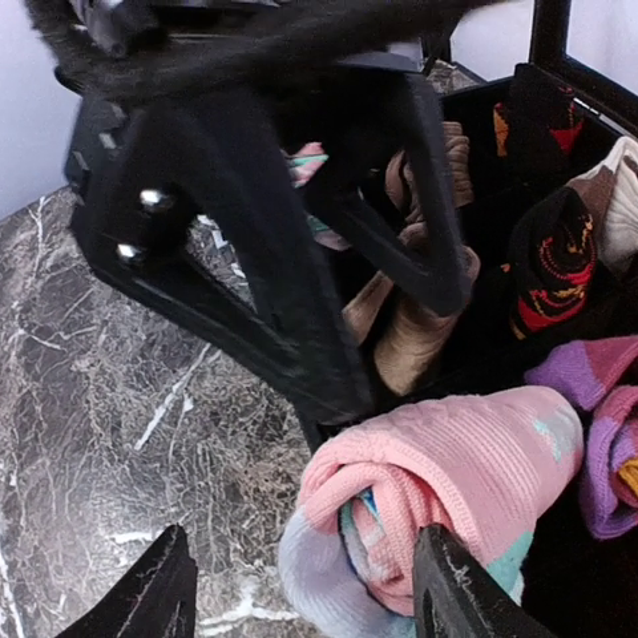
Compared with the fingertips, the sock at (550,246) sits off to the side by 9.4 centimetres right.
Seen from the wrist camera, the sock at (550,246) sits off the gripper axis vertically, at 4.5 centimetres up.
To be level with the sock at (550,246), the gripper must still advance 9.2 centimetres.
